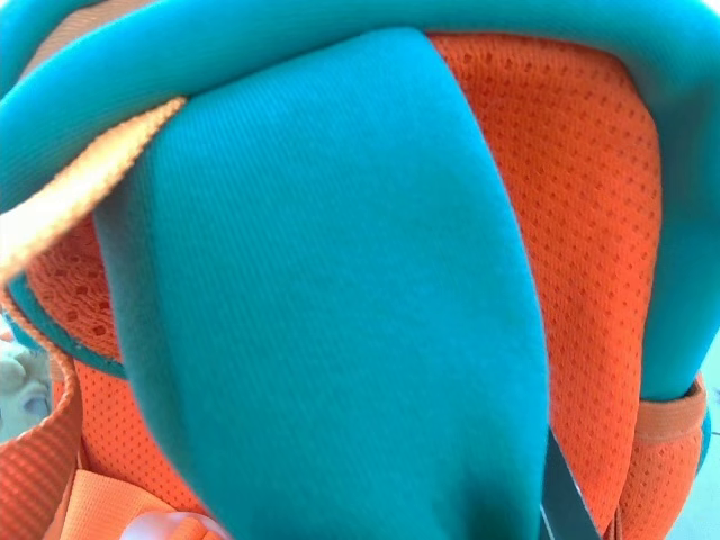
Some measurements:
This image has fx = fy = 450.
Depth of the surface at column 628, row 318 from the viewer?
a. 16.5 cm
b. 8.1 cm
b
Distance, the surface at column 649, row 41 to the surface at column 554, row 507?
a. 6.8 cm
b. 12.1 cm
a
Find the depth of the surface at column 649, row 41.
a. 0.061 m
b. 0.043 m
a
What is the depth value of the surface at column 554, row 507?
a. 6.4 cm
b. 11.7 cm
a
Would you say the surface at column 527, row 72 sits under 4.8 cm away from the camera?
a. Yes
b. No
b
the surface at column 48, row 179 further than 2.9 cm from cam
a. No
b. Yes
b
